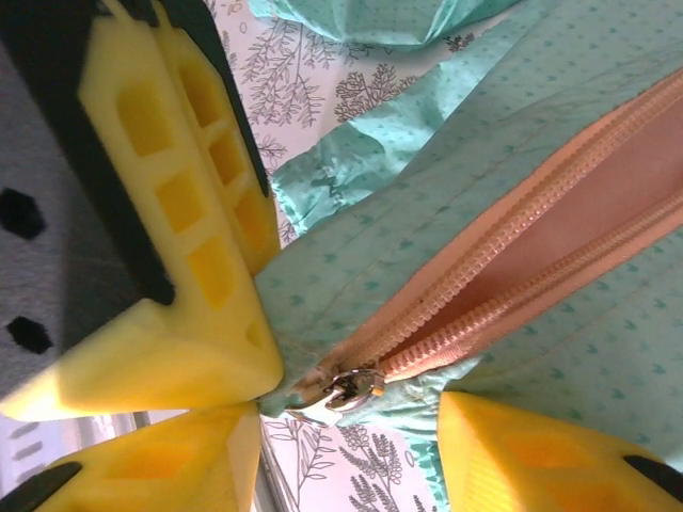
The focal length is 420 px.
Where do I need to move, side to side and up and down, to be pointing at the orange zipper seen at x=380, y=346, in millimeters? Right 5 mm, then up 24 mm
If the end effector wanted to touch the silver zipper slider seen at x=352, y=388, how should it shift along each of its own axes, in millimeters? Right 0 mm, then up 14 mm, then back 7 mm
